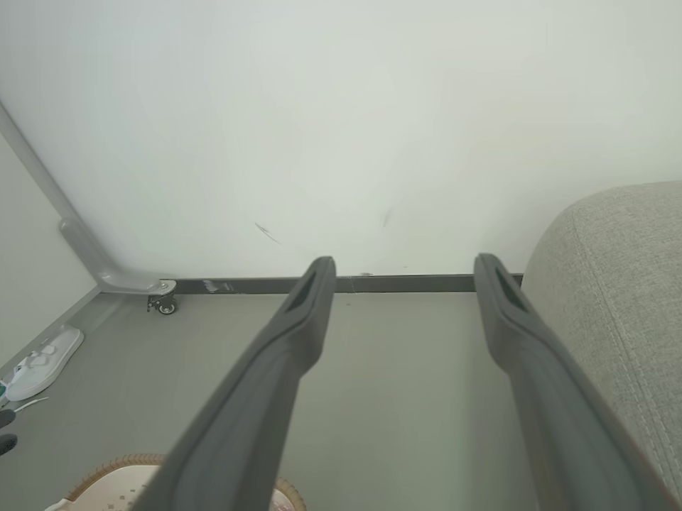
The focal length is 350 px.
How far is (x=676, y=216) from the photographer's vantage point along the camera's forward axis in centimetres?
24.3

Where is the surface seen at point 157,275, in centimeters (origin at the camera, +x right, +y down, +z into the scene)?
(-44.0, 4.7, 90.9)

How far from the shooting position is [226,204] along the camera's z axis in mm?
725

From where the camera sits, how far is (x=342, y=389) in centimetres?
60.4

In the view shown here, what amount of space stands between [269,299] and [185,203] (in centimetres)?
27.0

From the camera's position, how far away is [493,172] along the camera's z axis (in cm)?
54.1

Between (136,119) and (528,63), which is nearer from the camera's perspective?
(528,63)

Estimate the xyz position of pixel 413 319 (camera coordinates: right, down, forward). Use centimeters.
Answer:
(14.3, 12.6, 69.0)

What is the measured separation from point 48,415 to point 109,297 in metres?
0.308

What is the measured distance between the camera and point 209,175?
692mm

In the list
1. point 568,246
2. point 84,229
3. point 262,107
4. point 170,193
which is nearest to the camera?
point 568,246

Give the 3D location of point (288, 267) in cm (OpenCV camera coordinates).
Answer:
(-11.2, 2.6, 79.2)

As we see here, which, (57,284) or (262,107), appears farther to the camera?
(57,284)

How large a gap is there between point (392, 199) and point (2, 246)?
29.25 inches

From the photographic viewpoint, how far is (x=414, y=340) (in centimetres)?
64.8

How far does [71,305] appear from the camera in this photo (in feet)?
2.761

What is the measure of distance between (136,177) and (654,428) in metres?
0.841

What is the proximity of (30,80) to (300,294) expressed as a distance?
2.776 ft

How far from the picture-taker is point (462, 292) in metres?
0.715

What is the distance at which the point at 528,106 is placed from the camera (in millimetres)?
466

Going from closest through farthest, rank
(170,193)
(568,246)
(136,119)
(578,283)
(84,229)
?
(578,283), (568,246), (136,119), (170,193), (84,229)

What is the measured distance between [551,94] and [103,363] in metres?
0.971

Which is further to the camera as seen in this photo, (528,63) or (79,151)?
(79,151)
